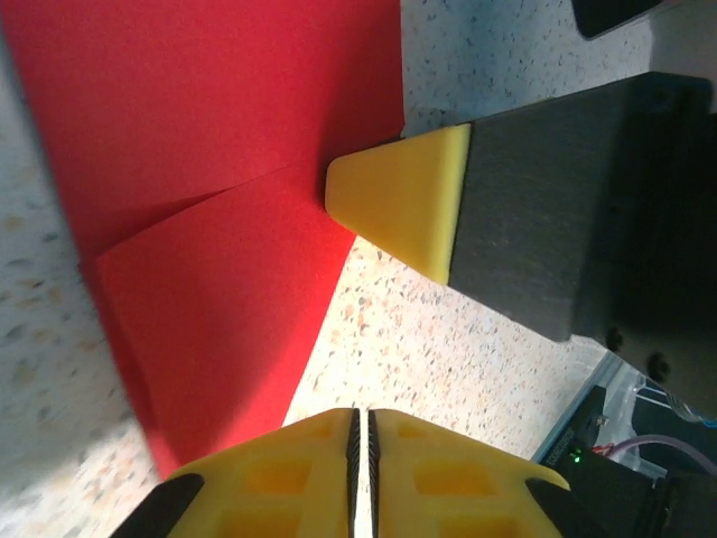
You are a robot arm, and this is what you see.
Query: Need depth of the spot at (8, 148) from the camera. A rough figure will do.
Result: I'd say 7 cm.
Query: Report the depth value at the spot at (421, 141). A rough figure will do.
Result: It's about 9 cm away.
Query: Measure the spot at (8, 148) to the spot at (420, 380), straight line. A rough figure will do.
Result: 15 cm or so.
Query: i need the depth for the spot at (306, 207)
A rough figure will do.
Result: The spot at (306, 207) sits about 11 cm away.
